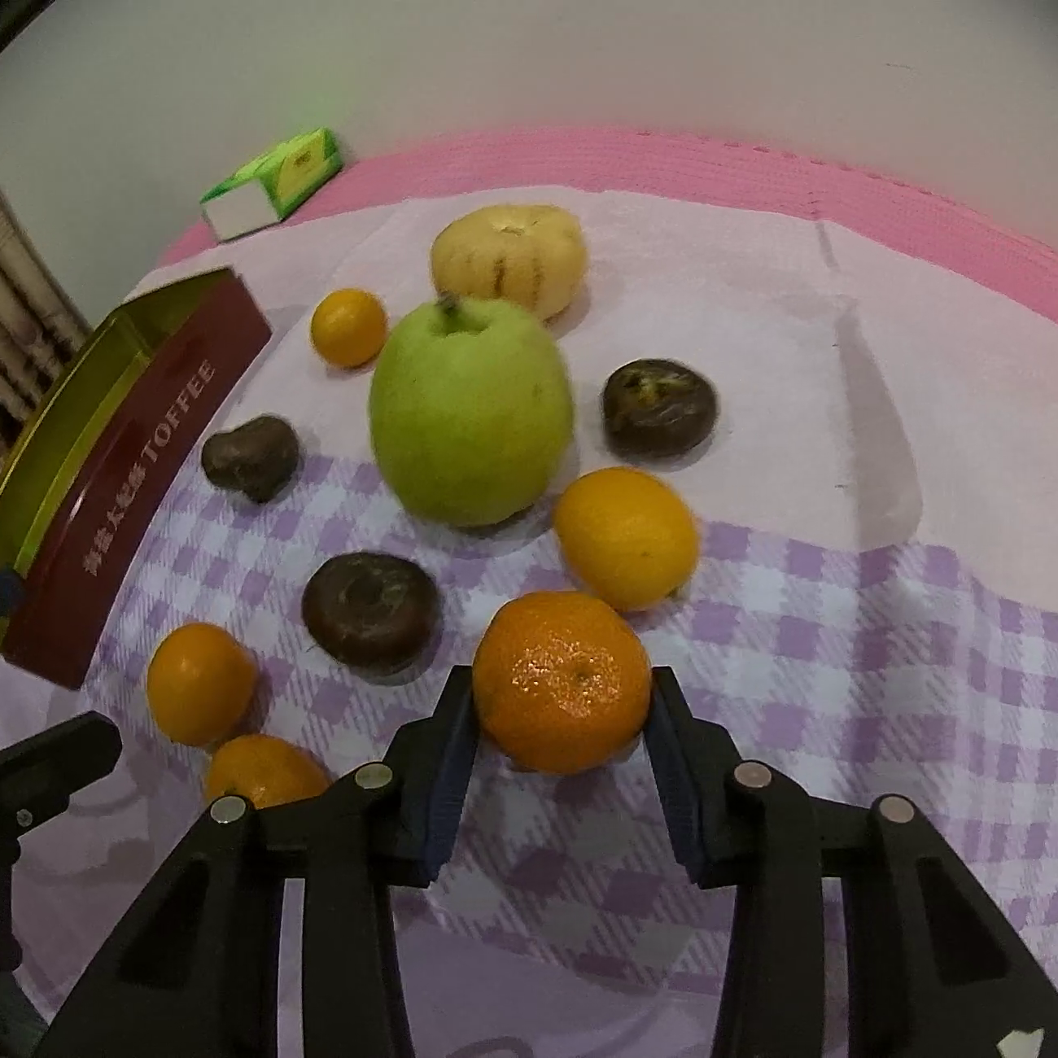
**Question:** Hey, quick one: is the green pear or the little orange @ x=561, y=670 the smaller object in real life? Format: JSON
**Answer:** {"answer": "little orange"}

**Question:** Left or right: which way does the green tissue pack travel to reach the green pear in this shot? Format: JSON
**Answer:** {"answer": "right"}

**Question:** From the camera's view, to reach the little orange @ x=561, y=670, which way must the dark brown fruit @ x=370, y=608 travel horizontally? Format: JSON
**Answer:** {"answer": "right"}

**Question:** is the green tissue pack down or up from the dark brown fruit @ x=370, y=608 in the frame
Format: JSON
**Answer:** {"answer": "up"}

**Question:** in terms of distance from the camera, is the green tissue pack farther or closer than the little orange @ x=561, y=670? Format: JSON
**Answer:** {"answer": "farther"}

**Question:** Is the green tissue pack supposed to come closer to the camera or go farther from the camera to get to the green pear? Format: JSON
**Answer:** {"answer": "closer"}

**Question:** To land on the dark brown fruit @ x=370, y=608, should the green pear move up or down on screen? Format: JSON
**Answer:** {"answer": "down"}

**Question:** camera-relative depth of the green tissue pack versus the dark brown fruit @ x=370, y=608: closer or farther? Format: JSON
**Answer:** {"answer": "farther"}

